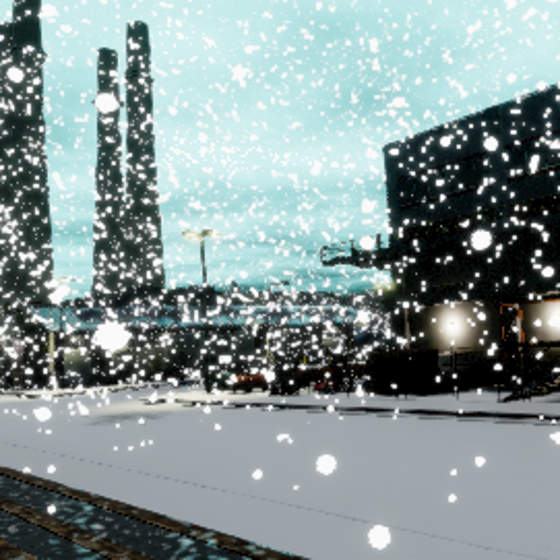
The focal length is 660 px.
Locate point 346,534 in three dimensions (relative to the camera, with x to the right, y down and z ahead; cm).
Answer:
(96, 351, 914)

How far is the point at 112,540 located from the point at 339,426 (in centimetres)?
1792

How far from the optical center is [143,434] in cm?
2537

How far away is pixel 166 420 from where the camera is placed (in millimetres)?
30195

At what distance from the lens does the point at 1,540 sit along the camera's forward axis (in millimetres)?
6055

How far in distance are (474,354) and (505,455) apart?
734 inches

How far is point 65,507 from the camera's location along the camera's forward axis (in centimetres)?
723

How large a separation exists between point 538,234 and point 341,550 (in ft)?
90.3

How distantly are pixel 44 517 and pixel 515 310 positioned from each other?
99.6 ft

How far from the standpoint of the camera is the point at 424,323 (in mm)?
38738

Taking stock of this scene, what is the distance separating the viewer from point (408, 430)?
20650 mm

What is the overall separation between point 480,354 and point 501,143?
11379 mm

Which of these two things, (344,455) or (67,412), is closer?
(344,455)

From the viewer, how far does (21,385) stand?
73242 millimetres

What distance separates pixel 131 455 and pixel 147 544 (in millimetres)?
15472

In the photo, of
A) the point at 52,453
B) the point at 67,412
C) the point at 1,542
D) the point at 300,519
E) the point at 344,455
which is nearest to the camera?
the point at 1,542

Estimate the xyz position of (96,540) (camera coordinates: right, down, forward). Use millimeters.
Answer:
(-1457, 2138, 5742)

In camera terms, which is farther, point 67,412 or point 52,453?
point 67,412

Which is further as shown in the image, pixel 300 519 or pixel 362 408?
pixel 362 408

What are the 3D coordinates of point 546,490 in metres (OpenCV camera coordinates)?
(4.86, 3.83, 11.46)

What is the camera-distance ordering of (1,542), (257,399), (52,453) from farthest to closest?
(257,399)
(52,453)
(1,542)

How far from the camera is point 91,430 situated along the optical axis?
1113 inches

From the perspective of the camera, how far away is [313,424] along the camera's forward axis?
2430 cm
